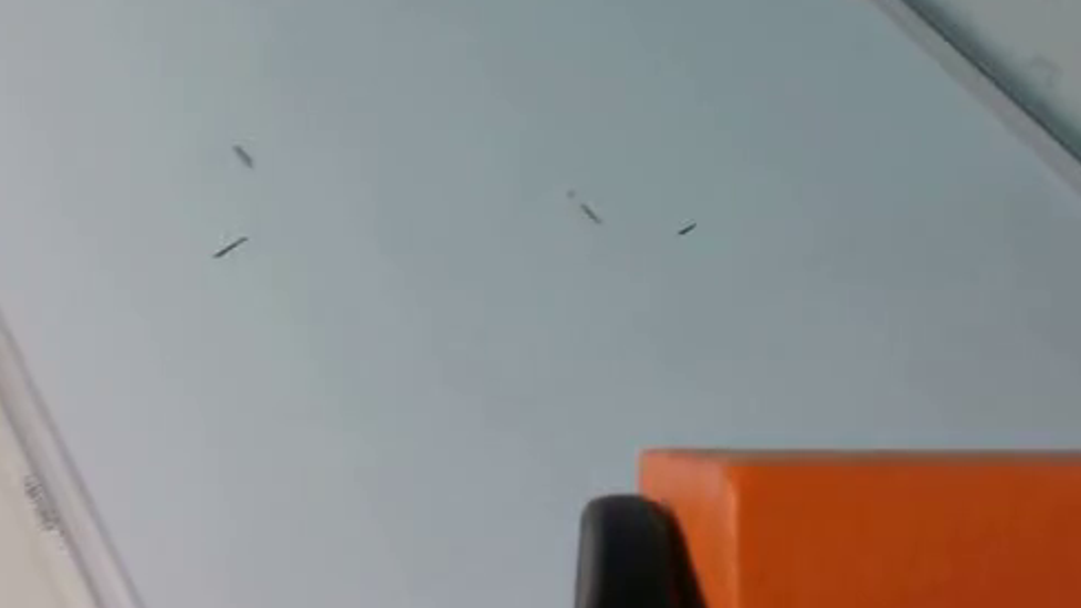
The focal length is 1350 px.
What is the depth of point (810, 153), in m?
0.529
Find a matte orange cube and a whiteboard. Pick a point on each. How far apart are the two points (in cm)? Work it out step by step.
Matte orange cube: at (874, 582), depth ≈ 9.1 cm
Whiteboard: at (392, 140), depth ≈ 53.3 cm
Gap in the image plane ≈ 7.4 cm
Depth gap = 53.3 - 9.1 = 44.2 cm
Straight-line distance = sqrt(gap in the image plane^2 + depth gap^2) = sqrt(7.4^2 + 44.2^2) = 44.8 cm
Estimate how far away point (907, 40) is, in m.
0.564
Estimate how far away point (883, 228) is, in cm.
50.9
